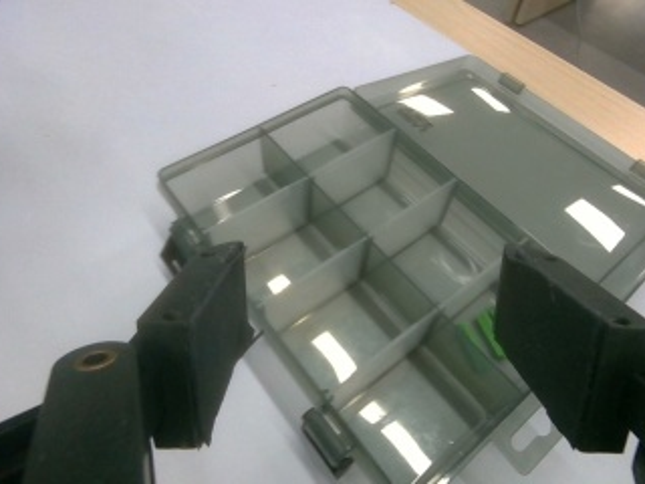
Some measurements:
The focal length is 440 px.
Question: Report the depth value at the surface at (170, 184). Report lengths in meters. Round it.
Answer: approximately 0.24 m

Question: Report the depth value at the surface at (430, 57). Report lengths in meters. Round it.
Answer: approximately 0.37 m

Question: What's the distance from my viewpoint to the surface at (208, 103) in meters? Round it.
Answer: approximately 0.33 m

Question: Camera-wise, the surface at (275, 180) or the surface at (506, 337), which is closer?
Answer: the surface at (506, 337)

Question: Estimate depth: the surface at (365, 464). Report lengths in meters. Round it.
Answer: approximately 0.16 m

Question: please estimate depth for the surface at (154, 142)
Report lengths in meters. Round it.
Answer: approximately 0.30 m

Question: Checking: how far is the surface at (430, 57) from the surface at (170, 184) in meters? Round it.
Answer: approximately 0.25 m

